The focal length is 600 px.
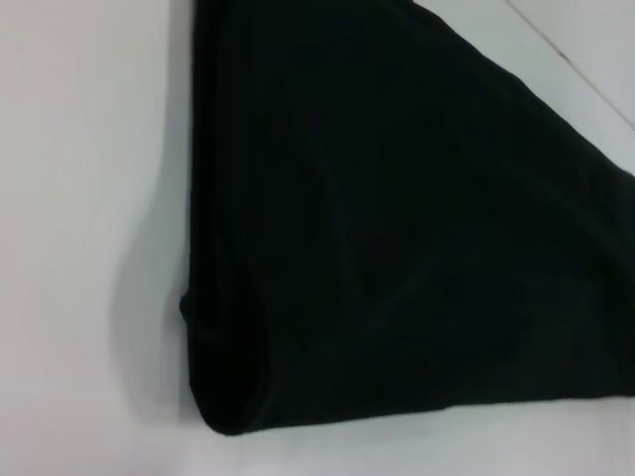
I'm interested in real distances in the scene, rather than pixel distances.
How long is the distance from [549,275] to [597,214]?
0.372 feet

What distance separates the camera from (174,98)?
0.733 feet

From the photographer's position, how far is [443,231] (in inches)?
13.37

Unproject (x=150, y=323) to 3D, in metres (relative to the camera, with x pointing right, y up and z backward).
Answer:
(-0.053, -0.027, -0.199)

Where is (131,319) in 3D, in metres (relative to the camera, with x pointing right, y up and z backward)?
(-0.057, -0.025, -0.194)

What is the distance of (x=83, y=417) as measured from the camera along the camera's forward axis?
17.7cm

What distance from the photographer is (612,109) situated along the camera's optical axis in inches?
25.65

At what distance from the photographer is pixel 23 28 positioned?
18.6cm

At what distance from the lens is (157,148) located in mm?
214

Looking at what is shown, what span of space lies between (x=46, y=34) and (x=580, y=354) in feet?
1.364

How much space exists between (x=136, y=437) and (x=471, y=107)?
0.298 metres

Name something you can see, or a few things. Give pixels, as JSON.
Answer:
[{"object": "shirt", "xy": [397, 248]}]

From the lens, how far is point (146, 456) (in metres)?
0.189

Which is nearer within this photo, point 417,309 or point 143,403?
point 143,403

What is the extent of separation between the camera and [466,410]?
331 mm

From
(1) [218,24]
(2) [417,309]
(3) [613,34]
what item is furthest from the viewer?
(3) [613,34]

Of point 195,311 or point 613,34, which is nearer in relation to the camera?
point 195,311

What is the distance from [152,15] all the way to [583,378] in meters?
0.393
